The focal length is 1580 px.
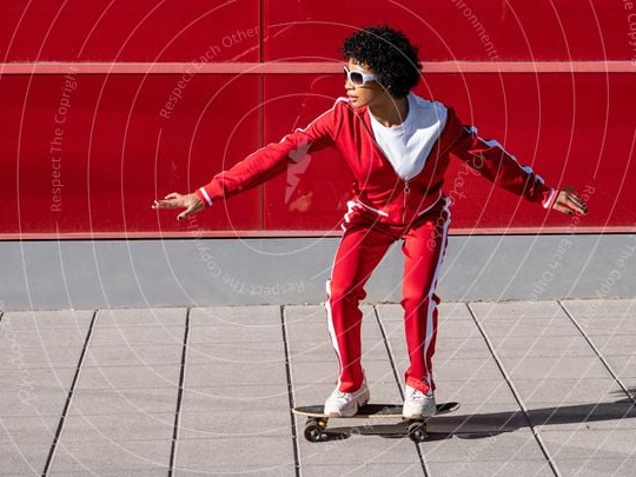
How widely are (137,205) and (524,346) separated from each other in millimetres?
2363

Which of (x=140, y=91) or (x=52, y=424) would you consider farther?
(x=140, y=91)

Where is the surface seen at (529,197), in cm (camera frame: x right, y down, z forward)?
(89, -17, 669)

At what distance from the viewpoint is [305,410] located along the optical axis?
22.3 feet

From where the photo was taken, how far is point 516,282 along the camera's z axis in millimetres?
9079

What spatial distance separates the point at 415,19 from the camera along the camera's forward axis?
887cm

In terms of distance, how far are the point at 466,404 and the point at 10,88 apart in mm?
3269

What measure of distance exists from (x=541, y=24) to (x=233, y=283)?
2276 millimetres

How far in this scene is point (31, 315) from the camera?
8.87 meters

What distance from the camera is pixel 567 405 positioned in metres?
7.19

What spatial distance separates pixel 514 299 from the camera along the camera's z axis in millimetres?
9097

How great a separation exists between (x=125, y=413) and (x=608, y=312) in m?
3.05

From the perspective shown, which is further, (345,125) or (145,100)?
(145,100)

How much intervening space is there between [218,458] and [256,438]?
0.29 meters

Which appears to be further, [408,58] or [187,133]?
[187,133]

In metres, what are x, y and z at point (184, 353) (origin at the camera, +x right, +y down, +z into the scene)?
(-0.68, 0.59, 8.09)

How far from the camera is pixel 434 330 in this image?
22.1ft

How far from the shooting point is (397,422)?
269 inches

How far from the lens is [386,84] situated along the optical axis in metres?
6.48

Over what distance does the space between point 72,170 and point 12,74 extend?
63 centimetres

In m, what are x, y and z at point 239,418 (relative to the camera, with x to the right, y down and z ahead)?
(-0.35, 0.80, 7.02)
